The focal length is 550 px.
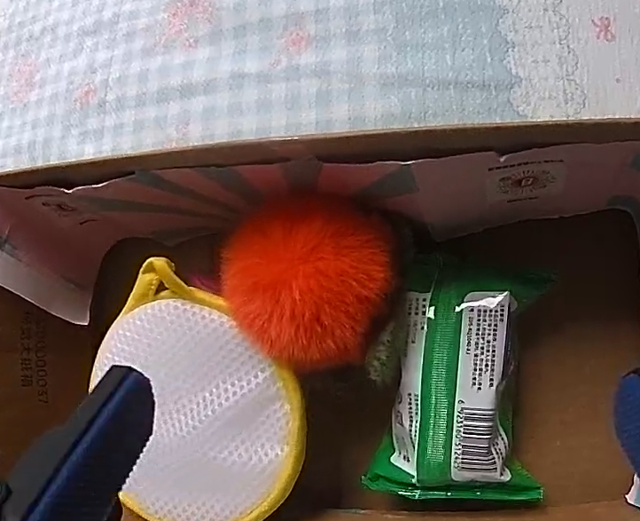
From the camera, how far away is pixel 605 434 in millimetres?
213

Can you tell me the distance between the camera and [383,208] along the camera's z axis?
21.2 centimetres

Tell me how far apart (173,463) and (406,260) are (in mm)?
132

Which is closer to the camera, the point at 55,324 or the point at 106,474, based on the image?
the point at 106,474

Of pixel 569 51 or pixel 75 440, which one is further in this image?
pixel 569 51

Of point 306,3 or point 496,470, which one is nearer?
point 496,470

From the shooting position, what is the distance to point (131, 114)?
0.338m

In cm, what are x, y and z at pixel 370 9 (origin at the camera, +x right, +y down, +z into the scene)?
(2.6, -14.3, 28.8)

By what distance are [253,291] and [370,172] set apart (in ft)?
0.207

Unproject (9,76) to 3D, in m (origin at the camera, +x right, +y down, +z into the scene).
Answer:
(-0.276, -0.152, 0.401)

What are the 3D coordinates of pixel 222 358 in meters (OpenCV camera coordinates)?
(-0.040, 0.040, 0.217)

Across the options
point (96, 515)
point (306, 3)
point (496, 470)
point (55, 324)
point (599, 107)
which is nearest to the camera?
point (96, 515)

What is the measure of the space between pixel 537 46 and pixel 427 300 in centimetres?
14.8

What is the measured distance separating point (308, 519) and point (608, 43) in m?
0.279

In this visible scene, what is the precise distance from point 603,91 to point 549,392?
0.151m

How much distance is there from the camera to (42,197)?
25.5 cm

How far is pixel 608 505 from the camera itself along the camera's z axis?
0.200 metres

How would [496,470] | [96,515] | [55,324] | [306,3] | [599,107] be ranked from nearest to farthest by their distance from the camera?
[96,515]
[496,470]
[599,107]
[55,324]
[306,3]

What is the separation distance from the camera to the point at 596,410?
21.7 centimetres

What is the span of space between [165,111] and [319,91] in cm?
10.5

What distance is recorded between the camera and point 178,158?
0.201 m

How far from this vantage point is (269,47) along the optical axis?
0.307 meters

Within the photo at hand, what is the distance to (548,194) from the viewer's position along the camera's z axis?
20.0cm
